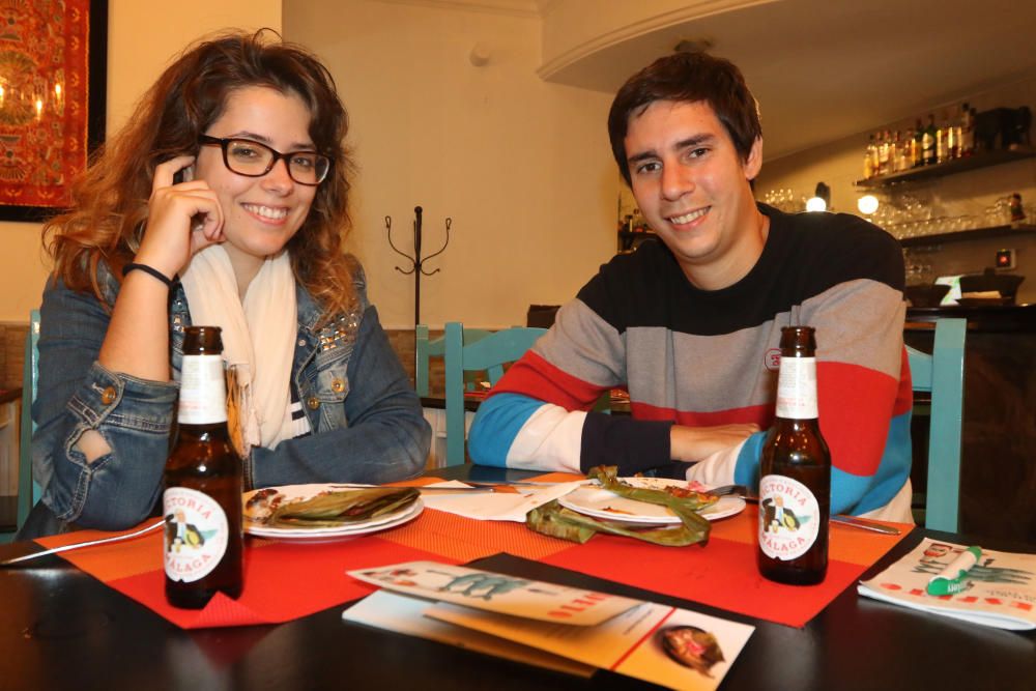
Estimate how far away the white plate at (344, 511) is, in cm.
88.3
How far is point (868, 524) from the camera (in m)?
0.997
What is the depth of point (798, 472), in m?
0.753
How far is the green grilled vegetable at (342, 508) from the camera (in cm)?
92.3
